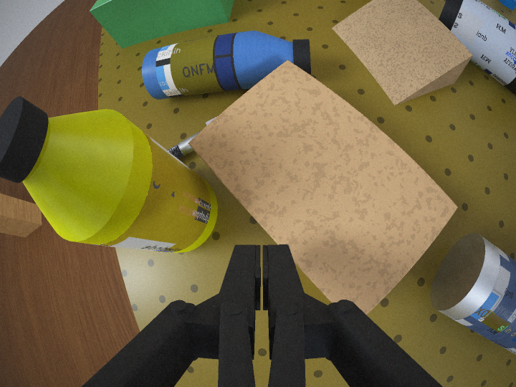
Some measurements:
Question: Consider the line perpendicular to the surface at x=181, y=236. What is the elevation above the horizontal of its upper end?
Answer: 0 deg

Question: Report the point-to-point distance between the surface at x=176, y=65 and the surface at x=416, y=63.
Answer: 8 inches

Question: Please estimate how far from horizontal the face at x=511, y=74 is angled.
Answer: 89 deg

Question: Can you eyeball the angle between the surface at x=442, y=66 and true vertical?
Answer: 62 deg

